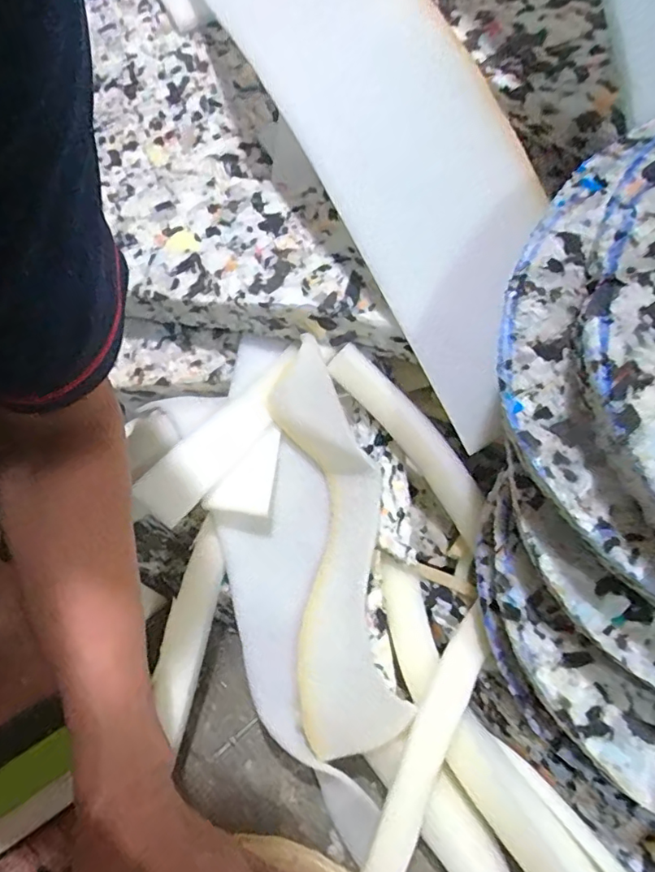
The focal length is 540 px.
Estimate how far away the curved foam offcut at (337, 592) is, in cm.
41.9
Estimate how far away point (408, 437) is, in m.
0.43
